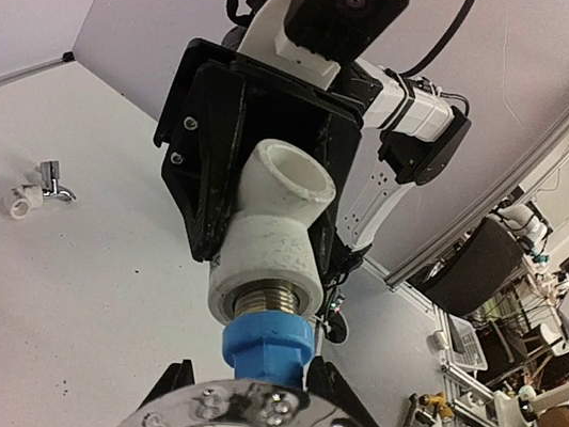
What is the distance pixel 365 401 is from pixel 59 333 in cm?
53.2

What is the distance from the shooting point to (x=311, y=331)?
10.3cm

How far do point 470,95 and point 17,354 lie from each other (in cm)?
89.6

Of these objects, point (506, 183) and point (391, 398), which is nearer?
point (391, 398)

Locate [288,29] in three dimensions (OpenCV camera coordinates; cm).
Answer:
(0.3, -7.7, 13.9)

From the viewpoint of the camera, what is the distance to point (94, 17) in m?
0.712

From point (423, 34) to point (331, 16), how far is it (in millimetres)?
634

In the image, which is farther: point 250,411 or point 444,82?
point 444,82

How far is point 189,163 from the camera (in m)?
0.165

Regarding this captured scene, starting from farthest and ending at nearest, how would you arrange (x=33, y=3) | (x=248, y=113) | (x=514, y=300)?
(x=514, y=300) > (x=33, y=3) > (x=248, y=113)

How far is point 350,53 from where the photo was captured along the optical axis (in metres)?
0.146

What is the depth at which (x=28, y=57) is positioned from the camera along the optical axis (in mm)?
610

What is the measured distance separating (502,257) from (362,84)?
4.953 ft

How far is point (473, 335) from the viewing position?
1475 mm

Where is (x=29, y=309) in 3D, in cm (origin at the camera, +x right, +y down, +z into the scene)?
(-31.2, 12.4, 36.2)

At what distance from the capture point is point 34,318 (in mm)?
360

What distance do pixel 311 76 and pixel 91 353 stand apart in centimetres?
41.2

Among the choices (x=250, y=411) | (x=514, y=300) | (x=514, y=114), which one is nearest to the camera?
(x=250, y=411)

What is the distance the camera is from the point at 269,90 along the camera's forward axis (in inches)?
6.28

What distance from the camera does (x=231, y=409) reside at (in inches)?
2.74

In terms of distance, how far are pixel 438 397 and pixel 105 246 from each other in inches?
29.80

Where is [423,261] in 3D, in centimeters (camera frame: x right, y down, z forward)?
(36.4, 12.6, 90.3)

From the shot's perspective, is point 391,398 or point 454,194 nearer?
point 391,398
